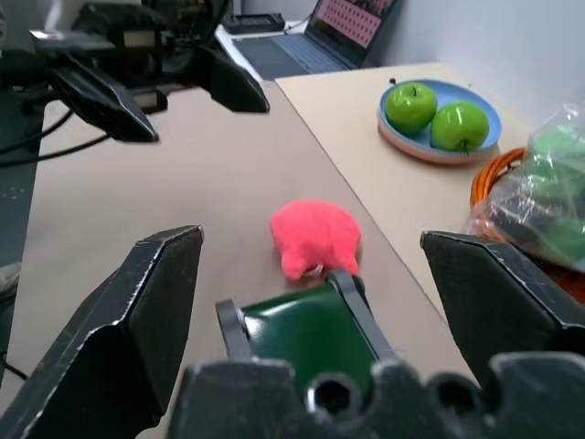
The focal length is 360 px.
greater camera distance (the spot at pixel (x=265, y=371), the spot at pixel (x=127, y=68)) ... the spot at pixel (x=127, y=68)
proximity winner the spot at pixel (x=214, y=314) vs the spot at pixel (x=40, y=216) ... the spot at pixel (x=214, y=314)
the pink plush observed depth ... 35.6 cm
